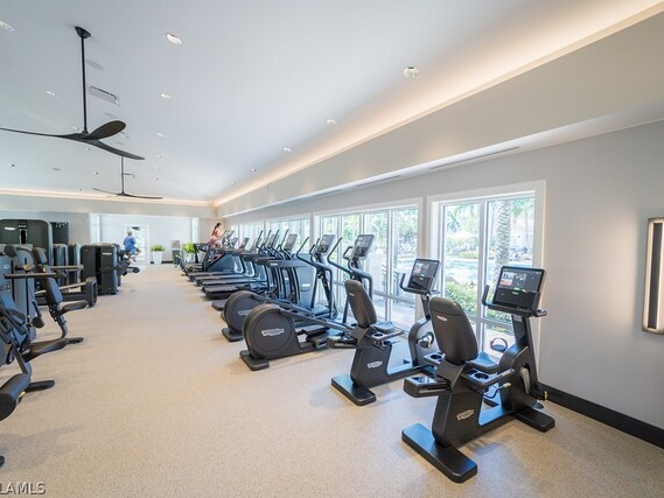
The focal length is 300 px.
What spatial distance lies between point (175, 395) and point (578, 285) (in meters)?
4.01

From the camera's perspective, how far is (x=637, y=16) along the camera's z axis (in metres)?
2.08

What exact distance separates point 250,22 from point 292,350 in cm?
360

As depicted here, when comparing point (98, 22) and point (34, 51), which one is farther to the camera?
point (34, 51)

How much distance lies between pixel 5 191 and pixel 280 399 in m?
15.9

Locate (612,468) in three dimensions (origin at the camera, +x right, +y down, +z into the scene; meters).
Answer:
(1.95, 1.53, 2.10)

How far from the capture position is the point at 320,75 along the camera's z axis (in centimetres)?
342

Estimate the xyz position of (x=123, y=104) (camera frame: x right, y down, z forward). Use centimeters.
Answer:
(-357, -248, 525)

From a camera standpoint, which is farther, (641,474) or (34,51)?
(34,51)

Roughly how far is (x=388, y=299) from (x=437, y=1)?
4.24 meters

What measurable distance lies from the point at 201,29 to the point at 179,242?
1637 centimetres

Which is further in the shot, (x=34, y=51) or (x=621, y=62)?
(x=34, y=51)

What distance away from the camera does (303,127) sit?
198 inches

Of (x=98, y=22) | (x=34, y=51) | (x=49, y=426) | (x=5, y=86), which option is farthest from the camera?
(x=5, y=86)

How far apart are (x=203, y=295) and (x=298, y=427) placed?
6421 millimetres

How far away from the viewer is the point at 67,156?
8.94 m

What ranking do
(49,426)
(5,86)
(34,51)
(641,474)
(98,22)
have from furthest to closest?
(5,86), (34,51), (98,22), (49,426), (641,474)

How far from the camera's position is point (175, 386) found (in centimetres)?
322

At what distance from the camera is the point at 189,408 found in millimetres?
2805

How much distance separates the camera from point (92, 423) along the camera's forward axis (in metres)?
2.58

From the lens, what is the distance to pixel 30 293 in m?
4.38

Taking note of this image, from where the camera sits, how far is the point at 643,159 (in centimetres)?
242

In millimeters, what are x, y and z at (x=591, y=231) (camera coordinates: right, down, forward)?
(2344, -159, 2728)
